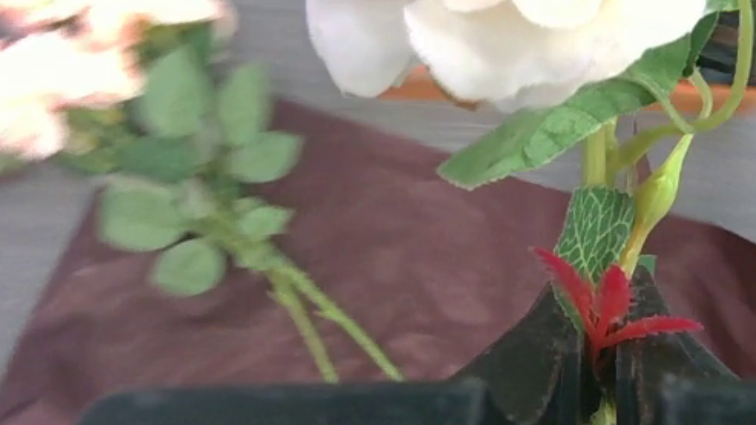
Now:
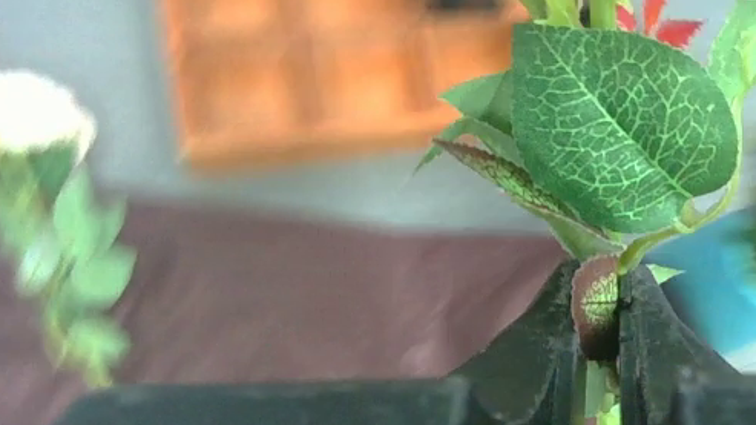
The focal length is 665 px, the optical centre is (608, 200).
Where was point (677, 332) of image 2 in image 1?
on the gripper
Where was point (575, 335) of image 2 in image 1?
on the gripper
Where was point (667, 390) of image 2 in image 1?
on the gripper
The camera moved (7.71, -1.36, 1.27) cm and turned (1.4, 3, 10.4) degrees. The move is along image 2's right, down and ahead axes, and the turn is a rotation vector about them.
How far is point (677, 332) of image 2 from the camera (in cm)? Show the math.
Match in image 1: it moves with the camera, so can't triangulate
Estimated depth ~ 10.1 cm
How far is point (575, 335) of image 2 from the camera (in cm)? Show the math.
Match in image 1: it moves with the camera, so can't triangulate
Estimated depth ~ 10.3 cm
